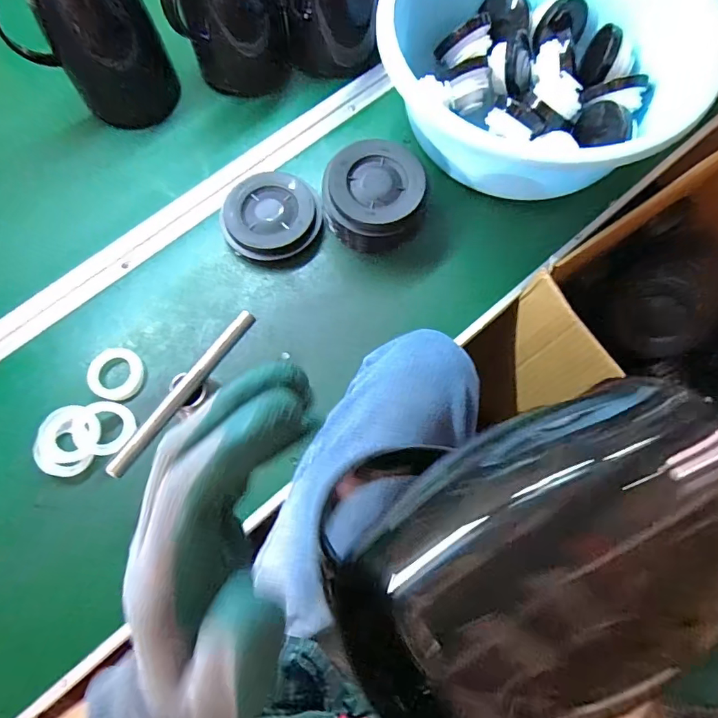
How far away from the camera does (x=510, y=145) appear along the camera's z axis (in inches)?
22.57

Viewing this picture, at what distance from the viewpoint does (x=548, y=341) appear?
539mm

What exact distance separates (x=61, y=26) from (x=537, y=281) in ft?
2.018

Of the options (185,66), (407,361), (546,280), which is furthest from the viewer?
(185,66)

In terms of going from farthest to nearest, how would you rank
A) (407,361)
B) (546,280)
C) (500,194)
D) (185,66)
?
(185,66), (500,194), (546,280), (407,361)

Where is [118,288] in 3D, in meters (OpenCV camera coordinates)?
(-0.287, -0.084, 0.570)

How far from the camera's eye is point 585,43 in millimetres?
659

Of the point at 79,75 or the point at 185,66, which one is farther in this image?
the point at 185,66

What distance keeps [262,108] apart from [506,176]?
0.362m

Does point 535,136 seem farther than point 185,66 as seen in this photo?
No

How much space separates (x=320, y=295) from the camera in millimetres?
585

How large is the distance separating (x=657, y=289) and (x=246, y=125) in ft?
2.015

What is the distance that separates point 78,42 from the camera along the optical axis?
560 millimetres

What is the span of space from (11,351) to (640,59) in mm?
855

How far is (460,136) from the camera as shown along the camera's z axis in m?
0.561

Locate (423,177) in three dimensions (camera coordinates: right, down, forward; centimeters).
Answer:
(7.3, -20.6, 54.1)

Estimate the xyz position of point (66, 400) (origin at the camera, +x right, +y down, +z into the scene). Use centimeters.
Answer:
(-35.8, 5.0, 58.4)

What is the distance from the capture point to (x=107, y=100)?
0.625 m

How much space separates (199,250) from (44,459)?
28.7 cm

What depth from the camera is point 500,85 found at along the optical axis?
0.619 meters

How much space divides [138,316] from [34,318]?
0.405 feet

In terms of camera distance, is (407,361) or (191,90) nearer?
(407,361)

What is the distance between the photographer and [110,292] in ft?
1.871
